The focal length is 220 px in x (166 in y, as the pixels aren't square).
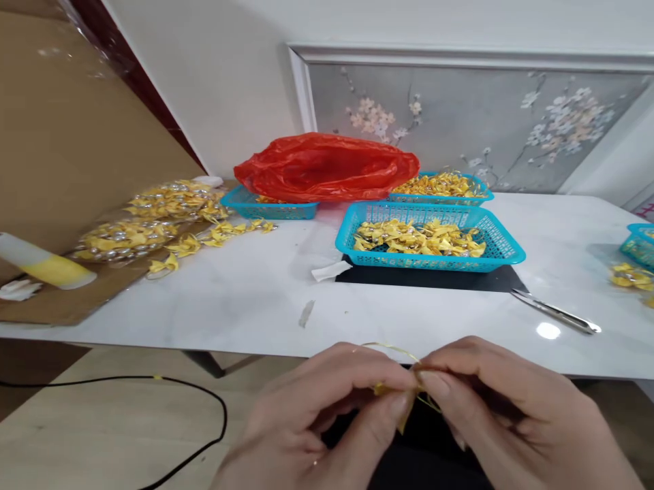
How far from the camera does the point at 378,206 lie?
44.9 centimetres

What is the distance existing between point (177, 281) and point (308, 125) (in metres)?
0.534

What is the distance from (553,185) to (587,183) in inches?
3.20

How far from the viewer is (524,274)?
0.316 m

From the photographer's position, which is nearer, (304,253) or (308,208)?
(304,253)

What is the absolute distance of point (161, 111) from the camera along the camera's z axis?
0.613 m

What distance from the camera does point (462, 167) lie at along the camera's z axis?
1.799 ft

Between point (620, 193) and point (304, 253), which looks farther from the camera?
point (620, 193)

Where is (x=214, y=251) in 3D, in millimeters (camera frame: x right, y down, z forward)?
(-195, 15, 434)

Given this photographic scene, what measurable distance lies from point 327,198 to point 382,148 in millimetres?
188

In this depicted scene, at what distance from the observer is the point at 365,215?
456 millimetres

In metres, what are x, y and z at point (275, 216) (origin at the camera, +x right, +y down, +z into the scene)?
(-0.108, -0.085, 0.511)

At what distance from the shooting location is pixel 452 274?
0.321 meters

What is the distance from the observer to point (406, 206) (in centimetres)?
43.2

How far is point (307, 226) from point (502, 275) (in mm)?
390

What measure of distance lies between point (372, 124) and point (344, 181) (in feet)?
0.853

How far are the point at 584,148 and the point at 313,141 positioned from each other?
0.664 meters

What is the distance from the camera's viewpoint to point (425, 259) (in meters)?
0.312

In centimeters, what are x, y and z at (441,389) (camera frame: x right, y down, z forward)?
(6.0, 10.2, 10.5)

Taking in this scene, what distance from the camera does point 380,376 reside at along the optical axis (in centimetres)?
10.7
